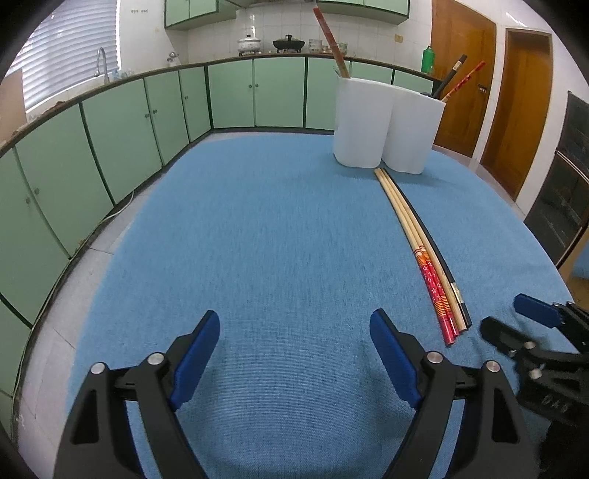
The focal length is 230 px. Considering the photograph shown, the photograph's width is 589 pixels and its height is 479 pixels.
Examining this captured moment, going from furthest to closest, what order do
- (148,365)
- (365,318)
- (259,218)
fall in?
1. (259,218)
2. (365,318)
3. (148,365)

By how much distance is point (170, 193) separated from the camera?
0.790ft

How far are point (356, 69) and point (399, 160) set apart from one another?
1.76m

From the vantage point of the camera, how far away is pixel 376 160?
11.13 inches

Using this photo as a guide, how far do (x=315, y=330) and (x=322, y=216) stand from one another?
0.11 m

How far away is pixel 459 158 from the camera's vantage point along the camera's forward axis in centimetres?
191.1

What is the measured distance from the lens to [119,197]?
1027 millimetres

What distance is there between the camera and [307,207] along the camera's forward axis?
0.22 metres

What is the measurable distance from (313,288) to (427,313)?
0.287ft

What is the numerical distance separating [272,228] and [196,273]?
0.250ft

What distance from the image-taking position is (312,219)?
20.8 centimetres

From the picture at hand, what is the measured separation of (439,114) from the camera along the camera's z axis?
21.4cm

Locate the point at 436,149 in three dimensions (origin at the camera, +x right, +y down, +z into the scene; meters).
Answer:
(1.551, -1.104, 1.943)

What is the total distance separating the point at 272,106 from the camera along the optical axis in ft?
5.68

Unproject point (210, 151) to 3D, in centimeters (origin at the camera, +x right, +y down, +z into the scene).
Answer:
(-13.7, -16.1, 32.6)

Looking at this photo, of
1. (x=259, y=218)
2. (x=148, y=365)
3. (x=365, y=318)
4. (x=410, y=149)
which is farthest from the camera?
(x=410, y=149)

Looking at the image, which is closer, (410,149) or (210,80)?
(410,149)

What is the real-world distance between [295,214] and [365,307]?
10.9 centimetres

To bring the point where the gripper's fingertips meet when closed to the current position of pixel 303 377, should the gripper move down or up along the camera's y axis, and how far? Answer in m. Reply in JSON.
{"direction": "down", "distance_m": 0.037}

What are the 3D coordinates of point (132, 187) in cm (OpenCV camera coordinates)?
(-102.4, -39.6, 111.6)

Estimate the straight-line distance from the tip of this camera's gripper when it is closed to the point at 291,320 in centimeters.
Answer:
1.3

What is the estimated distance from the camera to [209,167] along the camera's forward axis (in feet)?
0.94

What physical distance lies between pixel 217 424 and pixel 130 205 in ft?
4.75

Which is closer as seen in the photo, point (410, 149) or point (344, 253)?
point (344, 253)

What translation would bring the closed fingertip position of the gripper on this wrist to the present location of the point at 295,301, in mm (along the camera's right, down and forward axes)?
(1, 0, 18)

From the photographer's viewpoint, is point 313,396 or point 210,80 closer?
point 313,396

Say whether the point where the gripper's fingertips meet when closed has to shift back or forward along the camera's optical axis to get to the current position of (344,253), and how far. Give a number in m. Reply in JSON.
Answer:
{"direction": "forward", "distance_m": 0.049}
